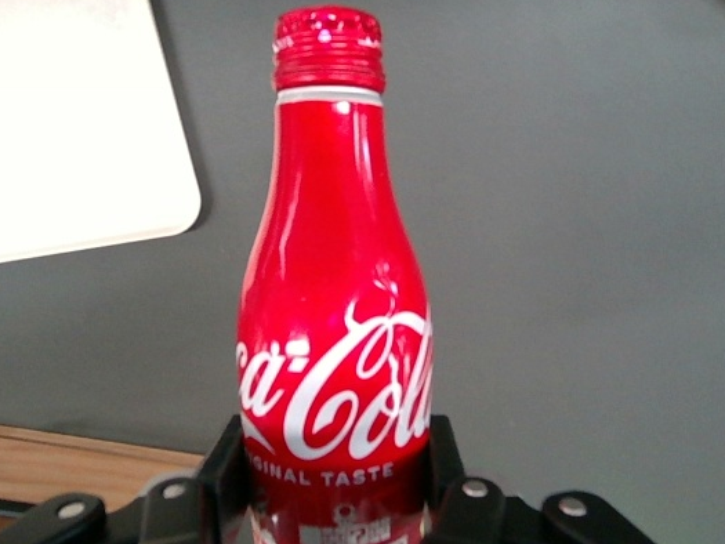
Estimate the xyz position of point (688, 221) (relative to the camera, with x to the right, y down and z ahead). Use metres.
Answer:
(0.309, -0.048, 0.499)

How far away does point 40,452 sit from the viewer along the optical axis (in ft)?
1.72

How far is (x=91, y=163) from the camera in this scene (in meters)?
0.46

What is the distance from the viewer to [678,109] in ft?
1.51

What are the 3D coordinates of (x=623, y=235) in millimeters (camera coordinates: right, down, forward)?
(248, -35, 501)

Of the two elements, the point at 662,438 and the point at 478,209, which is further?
the point at 662,438

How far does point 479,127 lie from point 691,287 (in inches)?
10.74

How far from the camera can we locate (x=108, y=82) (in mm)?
434

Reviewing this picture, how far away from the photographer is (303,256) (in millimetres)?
123

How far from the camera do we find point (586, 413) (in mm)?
571

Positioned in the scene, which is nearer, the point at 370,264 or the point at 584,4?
the point at 370,264

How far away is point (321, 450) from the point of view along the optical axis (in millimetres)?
122

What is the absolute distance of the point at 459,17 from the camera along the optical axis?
42.9 cm

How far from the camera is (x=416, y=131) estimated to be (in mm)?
460

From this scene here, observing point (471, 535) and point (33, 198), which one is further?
point (33, 198)

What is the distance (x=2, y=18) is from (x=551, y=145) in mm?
467

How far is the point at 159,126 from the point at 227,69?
75mm

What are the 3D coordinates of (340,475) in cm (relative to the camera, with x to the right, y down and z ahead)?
(-0.5, 4.7, 12.3)

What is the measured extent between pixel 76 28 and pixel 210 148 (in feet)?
0.45

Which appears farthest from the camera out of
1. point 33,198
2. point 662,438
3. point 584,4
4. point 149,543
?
point 662,438

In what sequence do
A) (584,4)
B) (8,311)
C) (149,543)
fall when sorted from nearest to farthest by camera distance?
(149,543), (584,4), (8,311)

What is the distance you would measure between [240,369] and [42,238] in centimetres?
43.4

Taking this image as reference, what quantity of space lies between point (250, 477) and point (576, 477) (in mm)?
565
